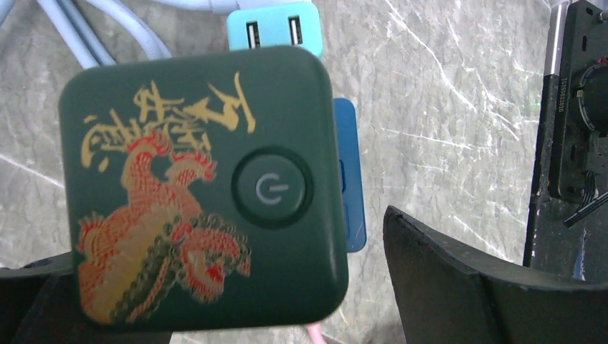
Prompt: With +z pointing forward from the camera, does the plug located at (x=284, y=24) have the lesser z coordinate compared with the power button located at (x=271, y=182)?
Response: no

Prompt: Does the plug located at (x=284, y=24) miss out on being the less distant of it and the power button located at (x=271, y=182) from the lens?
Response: yes

